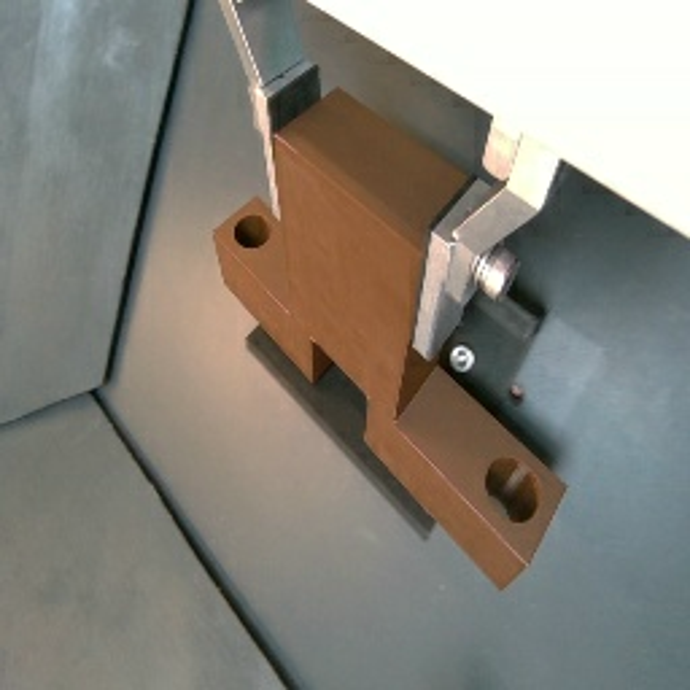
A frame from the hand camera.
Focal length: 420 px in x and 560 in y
**i need the depth for the point at (39,95)
(A) 28 centimeters
(B) 18 centimeters**
A

**Is the point at (578,516) nearer than 11 centimeters to the camera or not?
(A) No
(B) Yes**
A

**Is the point at (327,408) farther from the camera than the point at (71,354)?
(A) No
(B) Yes**
A

**Find the distance between the point at (200,381) and the camera.
(A) 30 centimeters
(B) 15 centimeters**
A

